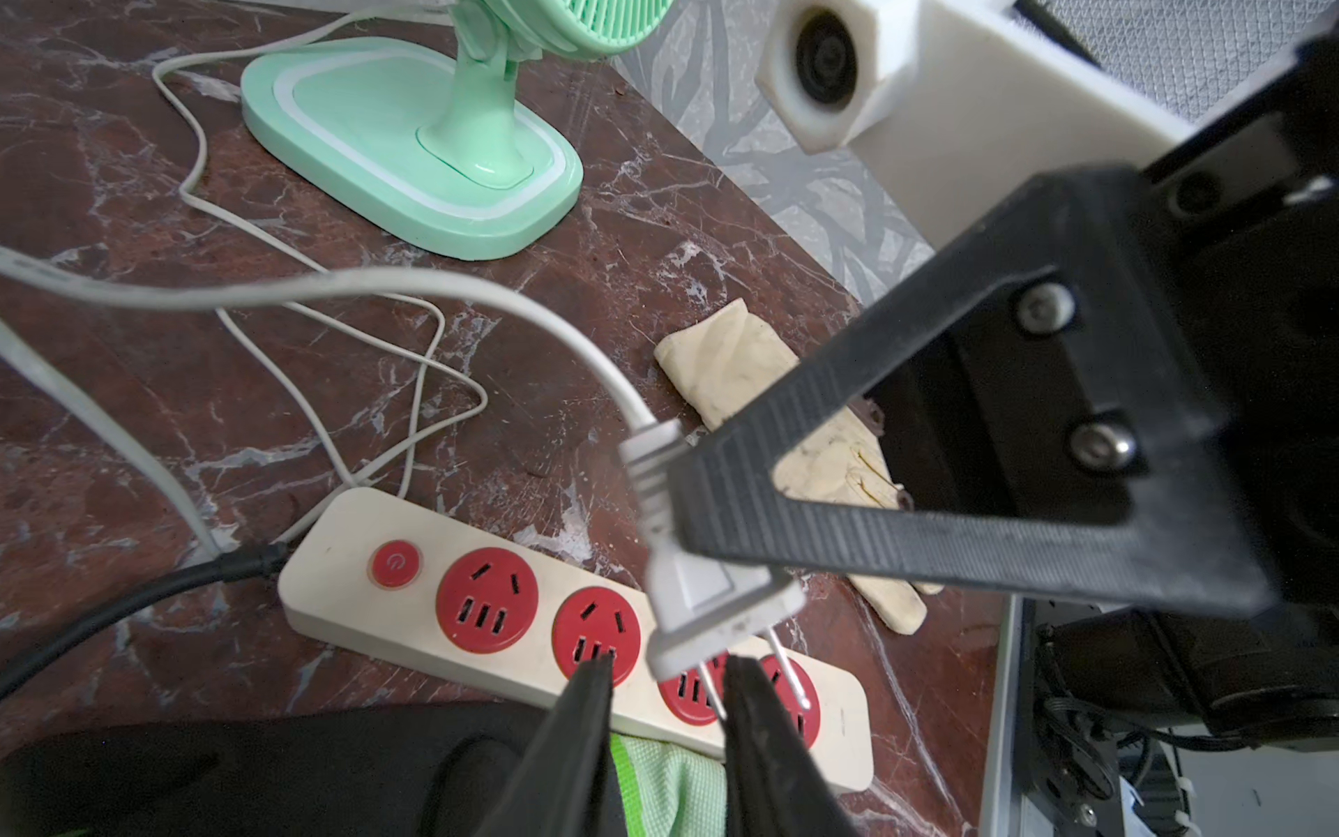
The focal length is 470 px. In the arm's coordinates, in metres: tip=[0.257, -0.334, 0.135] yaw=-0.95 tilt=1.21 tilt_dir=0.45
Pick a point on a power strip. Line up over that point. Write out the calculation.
Power strip: pixel (402, 585)
Spot straight below the gripper: (667, 681)
Gap right in the image ≈ -0.062 m
Gap up in the image ≈ 0.043 m
Image right, in the arm's axes = (cos(yaw), sin(yaw)) = (cos(-0.95), sin(-0.95)) = (0.582, -0.813)
Image up, in the arm's axes = (-sin(yaw), cos(yaw)) = (0.813, 0.582)
Move = gap right × image right + gap up × image up = -0.062 × (0.582, -0.813) + 0.043 × (0.813, 0.582) = (-0.001, 0.075) m
New position = tip + move = (0.257, -0.334) + (-0.001, 0.075) = (0.256, -0.259) m
Length of the move = √((-0.001)² + 0.075²) = 0.075 m
Lined up already (within 0.02 m)? 0.075 ≥ 0.02, so no
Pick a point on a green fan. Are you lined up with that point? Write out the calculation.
Green fan: pixel (406, 129)
Spot straight below the gripper: (667, 681)
Gap right in the image ≈ -0.153 m
Gap up in the image ≈ 0.326 m
Image right, in the arm's axes = (cos(yaw), sin(yaw)) = (cos(-0.95), sin(-0.95)) = (0.582, -0.813)
Image up, in the arm's axes = (-sin(yaw), cos(yaw)) = (0.813, 0.582)
Move = gap right × image right + gap up × image up = -0.153 × (0.582, -0.813) + 0.326 × (0.813, 0.582) = (0.176, 0.314) m
New position = tip + move = (0.257, -0.334) + (0.176, 0.314) = (0.433, -0.020) m
Length of the move = √(0.176² + 0.314²) = 0.360 m
Lined up (within 0.02 m)? 0.360 ≥ 0.02, so no
